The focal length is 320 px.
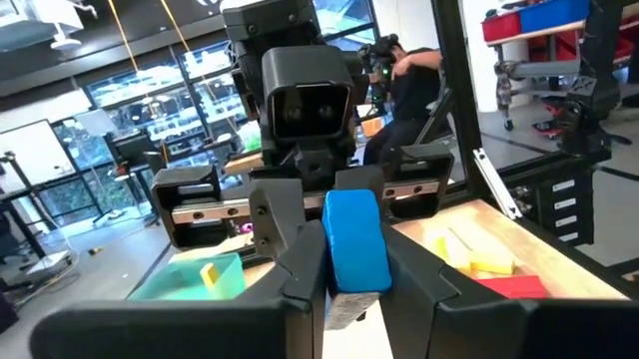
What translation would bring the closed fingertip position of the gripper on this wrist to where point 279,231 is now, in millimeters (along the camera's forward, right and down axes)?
(81, -36, 10)

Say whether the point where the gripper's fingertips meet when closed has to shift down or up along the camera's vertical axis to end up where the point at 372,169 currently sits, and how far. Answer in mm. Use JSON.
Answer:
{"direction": "up", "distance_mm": 27}

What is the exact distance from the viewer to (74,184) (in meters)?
4.24

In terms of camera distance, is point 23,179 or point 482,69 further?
point 482,69

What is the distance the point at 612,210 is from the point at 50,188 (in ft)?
18.76

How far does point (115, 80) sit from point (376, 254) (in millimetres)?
4985

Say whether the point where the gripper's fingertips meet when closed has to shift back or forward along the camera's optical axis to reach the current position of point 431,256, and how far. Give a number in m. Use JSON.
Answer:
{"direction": "back", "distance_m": 0.032}

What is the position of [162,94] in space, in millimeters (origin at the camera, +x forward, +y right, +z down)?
(4176, -2084, -1150)

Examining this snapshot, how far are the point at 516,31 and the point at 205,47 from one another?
11.722ft

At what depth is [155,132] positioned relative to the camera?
4.26 meters

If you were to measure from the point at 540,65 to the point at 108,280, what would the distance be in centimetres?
481.6

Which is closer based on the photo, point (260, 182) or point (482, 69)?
point (260, 182)

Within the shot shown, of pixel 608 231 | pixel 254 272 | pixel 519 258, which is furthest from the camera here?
pixel 608 231

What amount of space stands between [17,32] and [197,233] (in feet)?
16.26

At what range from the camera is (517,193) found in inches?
26.73

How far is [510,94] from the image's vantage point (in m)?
3.83

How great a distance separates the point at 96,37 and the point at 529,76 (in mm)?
5110

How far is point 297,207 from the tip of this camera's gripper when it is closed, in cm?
7.4

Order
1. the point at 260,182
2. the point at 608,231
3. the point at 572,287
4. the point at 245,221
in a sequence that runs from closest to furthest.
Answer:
the point at 260,182
the point at 245,221
the point at 572,287
the point at 608,231

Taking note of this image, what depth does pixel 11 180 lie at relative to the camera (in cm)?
328.9

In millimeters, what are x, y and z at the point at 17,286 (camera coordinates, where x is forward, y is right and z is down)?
(3178, -3029, 1036)

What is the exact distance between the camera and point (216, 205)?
19.5cm

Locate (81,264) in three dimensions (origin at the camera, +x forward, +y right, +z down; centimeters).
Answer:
(357.5, -269.8, 92.1)

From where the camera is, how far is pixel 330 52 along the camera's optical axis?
0.625 ft

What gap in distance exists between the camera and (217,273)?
0.58 m

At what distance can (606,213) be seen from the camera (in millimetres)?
1756

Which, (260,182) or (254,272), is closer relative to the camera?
(260,182)
